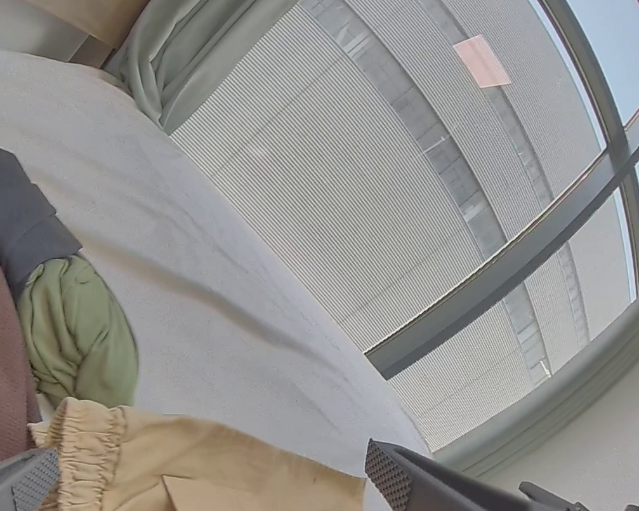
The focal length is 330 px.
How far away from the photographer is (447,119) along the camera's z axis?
126.2 centimetres

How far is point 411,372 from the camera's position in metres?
1.509

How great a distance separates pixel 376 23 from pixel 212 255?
1063mm

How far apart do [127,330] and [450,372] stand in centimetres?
163.7

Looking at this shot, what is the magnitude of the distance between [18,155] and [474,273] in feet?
5.322

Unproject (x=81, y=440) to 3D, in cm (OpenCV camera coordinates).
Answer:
(-10.0, 8.3, 10.5)

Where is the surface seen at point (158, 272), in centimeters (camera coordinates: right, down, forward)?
(-19.4, 1.8, 36.7)

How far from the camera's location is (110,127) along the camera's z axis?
0.550m

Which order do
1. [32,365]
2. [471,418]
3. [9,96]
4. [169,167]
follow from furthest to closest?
[471,418] → [169,167] → [9,96] → [32,365]

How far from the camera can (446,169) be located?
1.330 metres

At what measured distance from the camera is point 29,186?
0.605 feet

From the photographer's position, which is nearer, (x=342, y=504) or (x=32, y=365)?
(x=32, y=365)

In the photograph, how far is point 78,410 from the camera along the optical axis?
0.109m

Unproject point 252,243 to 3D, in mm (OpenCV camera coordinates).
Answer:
(-188, -36, 931)

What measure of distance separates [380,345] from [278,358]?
43.16 inches

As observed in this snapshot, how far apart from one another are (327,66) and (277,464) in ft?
3.911

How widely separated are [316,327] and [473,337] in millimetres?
963

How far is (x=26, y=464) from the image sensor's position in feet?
0.164

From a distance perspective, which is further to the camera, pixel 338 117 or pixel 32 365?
pixel 338 117

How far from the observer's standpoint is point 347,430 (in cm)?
59.4

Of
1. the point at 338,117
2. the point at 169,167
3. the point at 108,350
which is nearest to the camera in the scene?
the point at 108,350

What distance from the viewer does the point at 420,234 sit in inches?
55.06

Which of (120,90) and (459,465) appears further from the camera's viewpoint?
(459,465)
